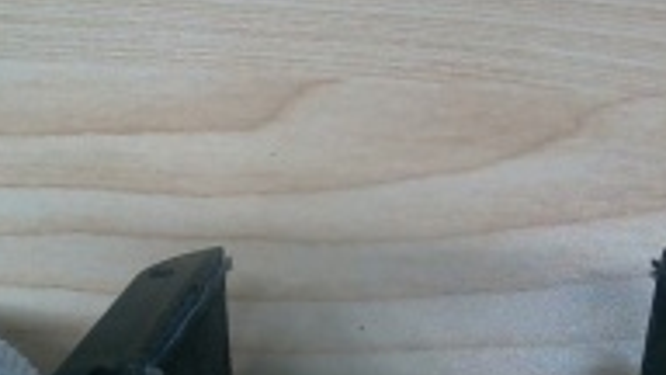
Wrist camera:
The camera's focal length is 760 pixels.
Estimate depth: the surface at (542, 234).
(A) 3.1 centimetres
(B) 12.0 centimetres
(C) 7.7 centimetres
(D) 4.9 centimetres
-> B
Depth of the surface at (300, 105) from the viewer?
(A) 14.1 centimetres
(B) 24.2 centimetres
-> A
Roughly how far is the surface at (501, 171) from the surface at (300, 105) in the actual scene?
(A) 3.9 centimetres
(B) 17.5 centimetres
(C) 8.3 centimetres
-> A
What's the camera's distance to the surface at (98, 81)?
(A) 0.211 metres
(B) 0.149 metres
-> B
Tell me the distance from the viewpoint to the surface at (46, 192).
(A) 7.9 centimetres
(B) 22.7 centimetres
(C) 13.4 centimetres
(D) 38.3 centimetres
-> C
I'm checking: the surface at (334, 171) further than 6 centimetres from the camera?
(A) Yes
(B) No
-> A
